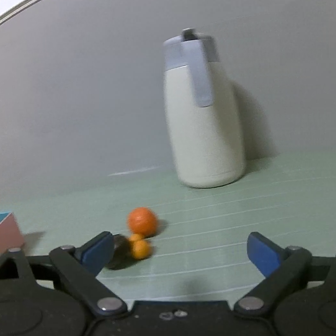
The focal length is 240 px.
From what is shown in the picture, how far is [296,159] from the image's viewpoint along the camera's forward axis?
1.497 feet

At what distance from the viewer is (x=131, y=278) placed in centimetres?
23.3

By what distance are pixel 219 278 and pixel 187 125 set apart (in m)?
0.252

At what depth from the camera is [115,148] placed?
21.82 inches

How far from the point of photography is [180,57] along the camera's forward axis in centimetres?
36.2

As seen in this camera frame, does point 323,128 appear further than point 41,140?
No

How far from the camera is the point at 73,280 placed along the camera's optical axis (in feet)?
0.225

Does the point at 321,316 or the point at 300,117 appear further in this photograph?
the point at 300,117

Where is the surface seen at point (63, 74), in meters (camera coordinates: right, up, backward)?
(-0.259, 0.232, -0.517)

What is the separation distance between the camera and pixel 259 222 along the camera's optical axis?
0.919 feet

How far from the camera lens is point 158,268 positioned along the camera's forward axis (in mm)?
242

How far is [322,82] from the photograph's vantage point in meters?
0.451

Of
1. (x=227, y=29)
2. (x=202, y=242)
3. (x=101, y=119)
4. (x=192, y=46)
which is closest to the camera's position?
(x=202, y=242)

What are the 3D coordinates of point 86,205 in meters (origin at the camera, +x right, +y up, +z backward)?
(-0.163, -0.074, -0.457)

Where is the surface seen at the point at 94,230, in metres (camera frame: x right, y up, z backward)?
(-0.115, -0.096, -0.351)

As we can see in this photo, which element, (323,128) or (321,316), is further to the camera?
(323,128)

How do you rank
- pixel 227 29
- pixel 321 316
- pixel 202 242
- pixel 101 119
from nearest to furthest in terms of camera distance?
pixel 321 316 → pixel 202 242 → pixel 227 29 → pixel 101 119

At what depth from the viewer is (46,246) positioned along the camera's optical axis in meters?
0.326

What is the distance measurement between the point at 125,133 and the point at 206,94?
26.7 centimetres

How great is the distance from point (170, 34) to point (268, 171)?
0.356 meters

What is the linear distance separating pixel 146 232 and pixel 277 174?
0.263m

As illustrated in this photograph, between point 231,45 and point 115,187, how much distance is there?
0.406 m

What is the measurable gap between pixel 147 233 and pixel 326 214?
0.766 ft
